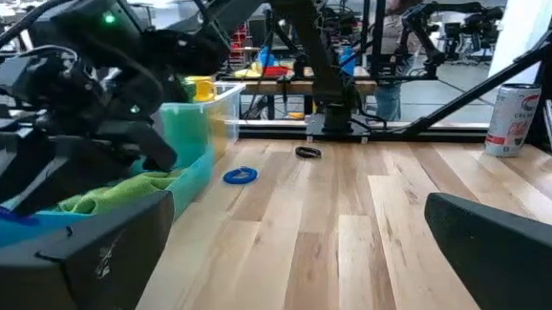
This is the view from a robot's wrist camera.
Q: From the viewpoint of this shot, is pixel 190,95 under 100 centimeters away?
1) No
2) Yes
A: 2
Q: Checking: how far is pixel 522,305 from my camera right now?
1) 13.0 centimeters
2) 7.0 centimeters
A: 2
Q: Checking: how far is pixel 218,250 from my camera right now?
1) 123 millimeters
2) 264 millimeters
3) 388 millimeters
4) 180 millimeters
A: 3
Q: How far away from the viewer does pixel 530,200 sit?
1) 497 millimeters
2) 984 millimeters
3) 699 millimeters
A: 1
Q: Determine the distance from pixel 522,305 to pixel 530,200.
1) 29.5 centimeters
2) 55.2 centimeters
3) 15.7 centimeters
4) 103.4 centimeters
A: 2
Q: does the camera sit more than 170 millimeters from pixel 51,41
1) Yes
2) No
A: 1
